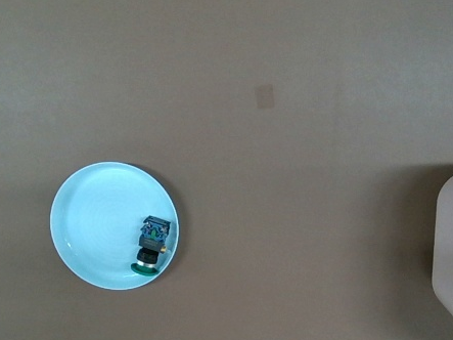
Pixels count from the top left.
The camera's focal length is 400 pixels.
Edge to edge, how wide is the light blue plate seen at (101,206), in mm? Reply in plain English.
Around 184 millimetres across.
